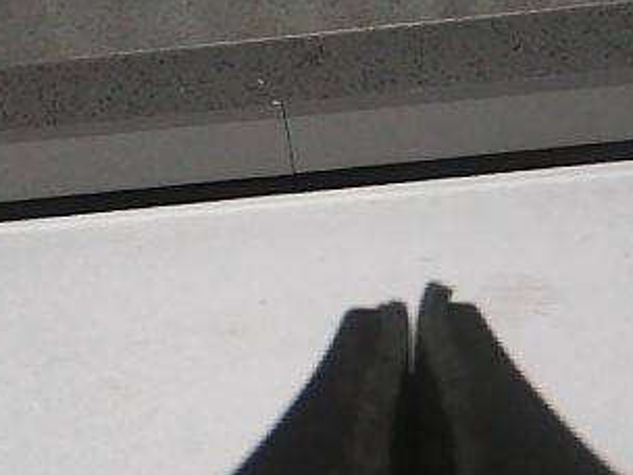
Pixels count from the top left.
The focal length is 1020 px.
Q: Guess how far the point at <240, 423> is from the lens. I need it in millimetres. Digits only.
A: 429
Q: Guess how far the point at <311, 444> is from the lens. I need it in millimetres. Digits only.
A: 90
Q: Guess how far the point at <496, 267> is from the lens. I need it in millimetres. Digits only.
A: 496
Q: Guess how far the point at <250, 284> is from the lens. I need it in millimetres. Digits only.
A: 520
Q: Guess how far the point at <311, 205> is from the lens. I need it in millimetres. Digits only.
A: 585
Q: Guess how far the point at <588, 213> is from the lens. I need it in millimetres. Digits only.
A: 526
